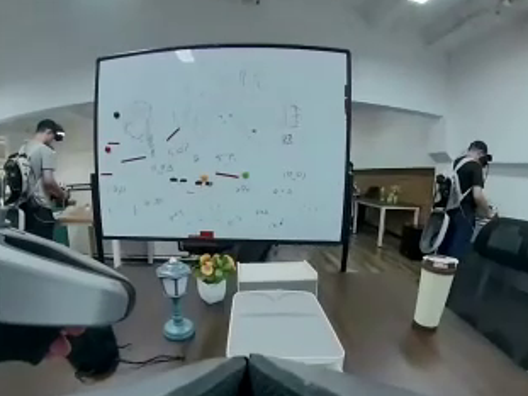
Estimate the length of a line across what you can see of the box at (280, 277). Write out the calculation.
Real size ≈ 23.5 cm
Edges: (238, 277), (316, 277)
Size in pixels = 316 - 238 = 78 px
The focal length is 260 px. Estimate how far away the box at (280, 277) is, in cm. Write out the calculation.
Distance = focal length · real size / size in pixels = 260 · 23.5 / 78 = 78.3 cm
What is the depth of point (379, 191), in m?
4.66
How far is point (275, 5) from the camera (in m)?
2.55
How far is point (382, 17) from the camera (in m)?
2.35
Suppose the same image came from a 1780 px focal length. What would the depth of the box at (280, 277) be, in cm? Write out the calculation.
Distance = focal length · real size / size in pixels = 1780 · 23.5 / 78 = 536.3 cm
